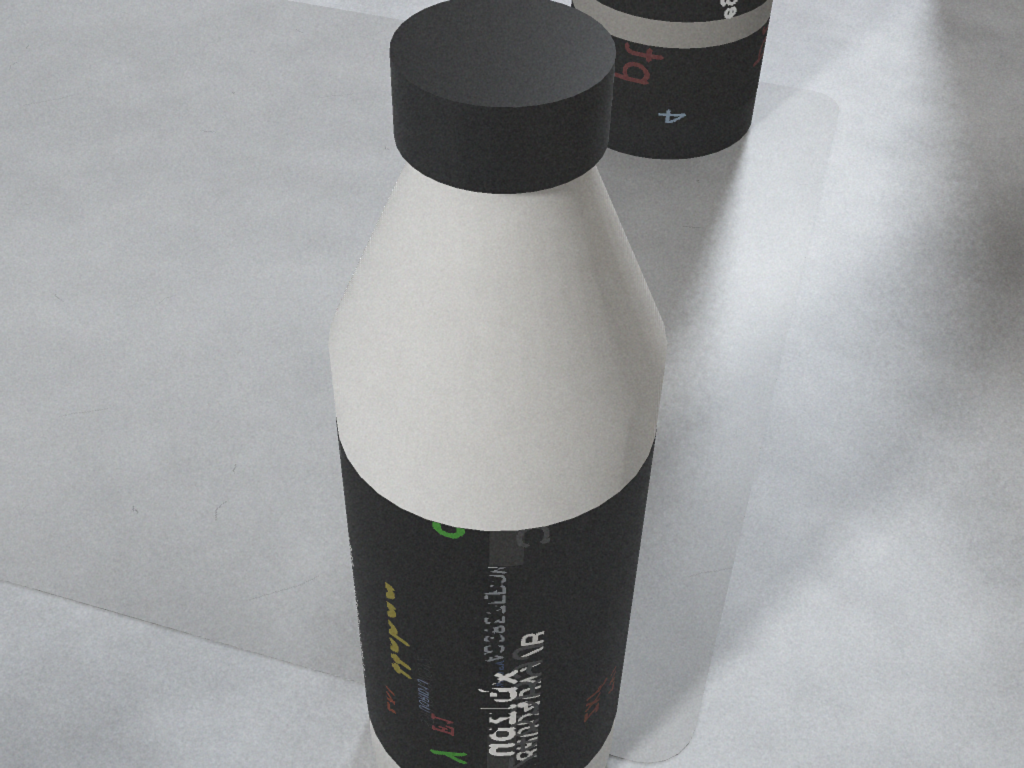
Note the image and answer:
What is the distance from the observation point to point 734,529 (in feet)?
1.06

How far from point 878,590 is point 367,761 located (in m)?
0.13

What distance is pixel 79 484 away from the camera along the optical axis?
33.1 cm

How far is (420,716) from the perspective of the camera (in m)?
0.24

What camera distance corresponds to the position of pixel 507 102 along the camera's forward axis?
0.515 ft

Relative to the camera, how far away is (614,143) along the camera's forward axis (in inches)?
17.63

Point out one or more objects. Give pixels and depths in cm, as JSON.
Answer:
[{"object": "bottle", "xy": [496, 399], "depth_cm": 17.9}]

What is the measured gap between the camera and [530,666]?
221 millimetres

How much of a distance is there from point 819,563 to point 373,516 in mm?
152

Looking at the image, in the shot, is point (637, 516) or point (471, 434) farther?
point (637, 516)

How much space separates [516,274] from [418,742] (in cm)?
11.2

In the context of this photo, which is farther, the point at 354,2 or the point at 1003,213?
the point at 354,2

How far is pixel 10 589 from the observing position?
306 mm

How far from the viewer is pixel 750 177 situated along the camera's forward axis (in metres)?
0.44

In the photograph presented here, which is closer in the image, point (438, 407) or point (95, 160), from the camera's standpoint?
point (438, 407)

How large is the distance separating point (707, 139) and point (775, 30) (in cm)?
10.1

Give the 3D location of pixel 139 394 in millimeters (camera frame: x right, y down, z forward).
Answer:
(-105, 3, 355)

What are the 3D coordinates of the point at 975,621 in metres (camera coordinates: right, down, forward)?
(0.112, 0.057, 0.305)
